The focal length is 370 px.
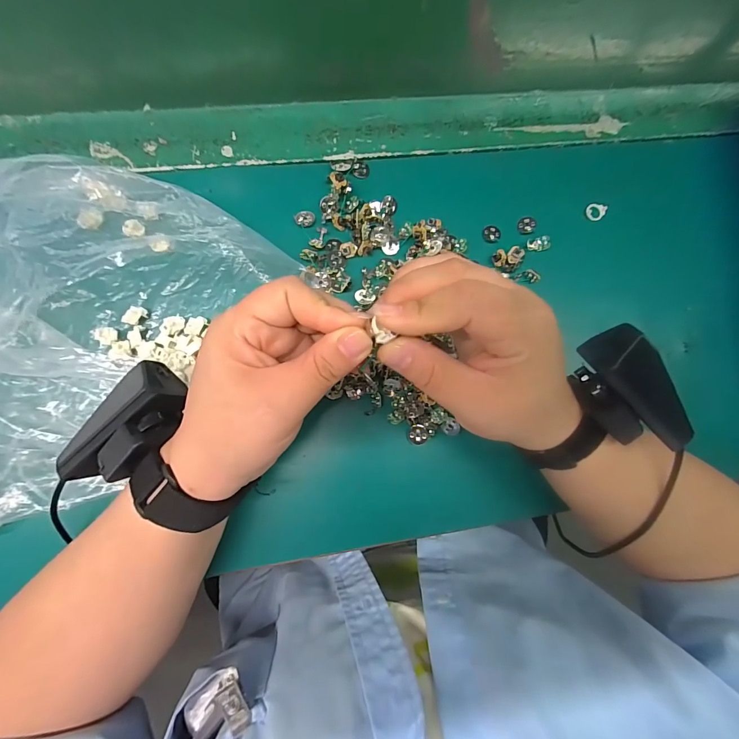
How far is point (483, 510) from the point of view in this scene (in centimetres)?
37.4

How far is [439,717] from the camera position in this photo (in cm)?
18.7

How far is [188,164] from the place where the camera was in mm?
288

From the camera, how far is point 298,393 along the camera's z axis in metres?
0.165

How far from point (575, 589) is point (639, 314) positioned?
22.9 centimetres

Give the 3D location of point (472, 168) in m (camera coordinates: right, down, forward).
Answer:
(0.087, -0.170, 0.313)

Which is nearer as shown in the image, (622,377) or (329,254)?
(622,377)

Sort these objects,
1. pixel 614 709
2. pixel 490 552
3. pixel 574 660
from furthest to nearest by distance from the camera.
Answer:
pixel 490 552
pixel 574 660
pixel 614 709

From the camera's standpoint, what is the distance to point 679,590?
0.244 metres

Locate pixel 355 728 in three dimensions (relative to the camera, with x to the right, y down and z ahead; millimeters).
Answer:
(-7, 178, 184)

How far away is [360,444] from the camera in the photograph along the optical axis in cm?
40.9

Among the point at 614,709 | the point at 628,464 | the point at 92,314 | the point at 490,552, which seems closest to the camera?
the point at 614,709

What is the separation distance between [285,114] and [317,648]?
382mm

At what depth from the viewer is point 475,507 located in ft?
1.240

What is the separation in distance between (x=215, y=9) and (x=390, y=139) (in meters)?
0.421

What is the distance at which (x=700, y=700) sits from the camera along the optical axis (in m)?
0.180

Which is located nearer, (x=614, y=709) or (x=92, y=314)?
(x=614, y=709)

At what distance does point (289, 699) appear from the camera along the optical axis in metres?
0.197

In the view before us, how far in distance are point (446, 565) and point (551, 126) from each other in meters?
0.383

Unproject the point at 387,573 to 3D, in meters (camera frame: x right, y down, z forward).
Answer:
(0.016, 0.180, 0.326)

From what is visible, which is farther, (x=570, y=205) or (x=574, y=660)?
(x=570, y=205)

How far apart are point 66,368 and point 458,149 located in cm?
33.4

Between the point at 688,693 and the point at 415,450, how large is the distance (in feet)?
0.848
